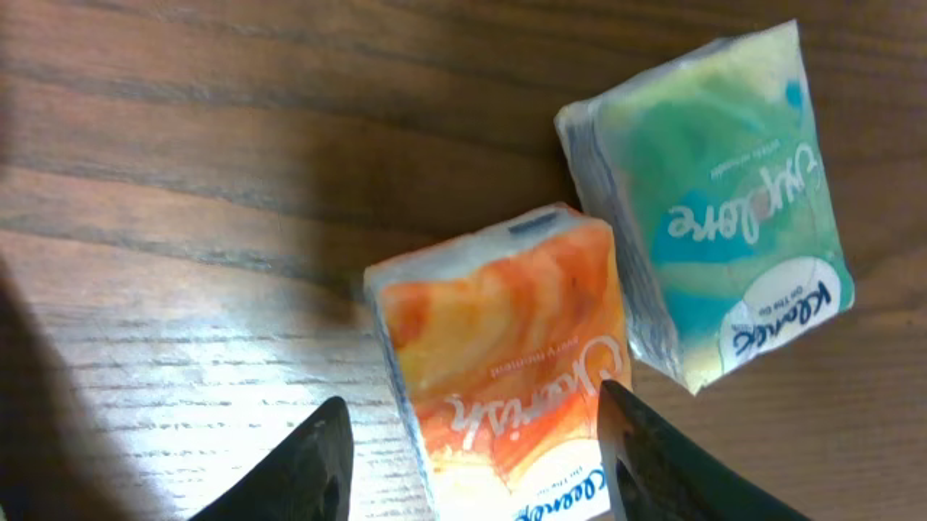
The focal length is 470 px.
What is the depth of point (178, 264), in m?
0.108
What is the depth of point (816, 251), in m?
0.109
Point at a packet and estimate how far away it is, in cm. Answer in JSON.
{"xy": [690, 145], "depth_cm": 9.9}
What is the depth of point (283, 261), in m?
0.113
